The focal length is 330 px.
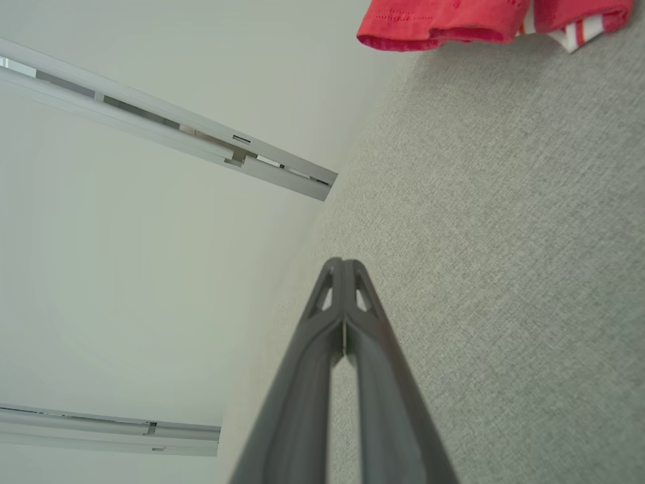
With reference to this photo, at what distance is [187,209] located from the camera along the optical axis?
66.7 centimetres

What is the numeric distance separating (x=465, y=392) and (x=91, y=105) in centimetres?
66.1

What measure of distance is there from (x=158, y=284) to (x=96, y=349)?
25.1 centimetres

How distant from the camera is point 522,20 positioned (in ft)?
0.47

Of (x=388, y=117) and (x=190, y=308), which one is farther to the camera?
(x=190, y=308)

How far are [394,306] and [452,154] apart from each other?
108 millimetres

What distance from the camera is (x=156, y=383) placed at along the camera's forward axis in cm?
87.3

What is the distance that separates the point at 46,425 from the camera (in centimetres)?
83.8

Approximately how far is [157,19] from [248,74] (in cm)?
16.4

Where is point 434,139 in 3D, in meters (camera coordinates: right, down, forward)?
(0.081, -0.074, 0.236)

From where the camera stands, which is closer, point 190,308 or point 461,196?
point 461,196

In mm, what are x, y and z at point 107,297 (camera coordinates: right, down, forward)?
(-468, 121, 726)

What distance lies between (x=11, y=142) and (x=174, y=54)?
0.31 meters

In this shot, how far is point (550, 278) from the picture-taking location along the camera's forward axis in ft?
0.45

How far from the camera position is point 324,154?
0.73 meters

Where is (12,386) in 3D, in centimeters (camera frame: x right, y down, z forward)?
(-76.8, 35.9, 80.6)

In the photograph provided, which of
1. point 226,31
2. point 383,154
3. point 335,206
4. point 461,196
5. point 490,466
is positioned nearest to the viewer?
point 490,466

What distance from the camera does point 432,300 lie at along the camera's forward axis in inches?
7.64

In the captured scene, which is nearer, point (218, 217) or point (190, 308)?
point (218, 217)

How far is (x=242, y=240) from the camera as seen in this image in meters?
0.74

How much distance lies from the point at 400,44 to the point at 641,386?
23.3 cm

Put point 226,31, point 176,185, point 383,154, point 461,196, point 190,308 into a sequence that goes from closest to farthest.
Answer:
point 461,196, point 383,154, point 226,31, point 176,185, point 190,308

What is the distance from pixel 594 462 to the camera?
10.9 cm
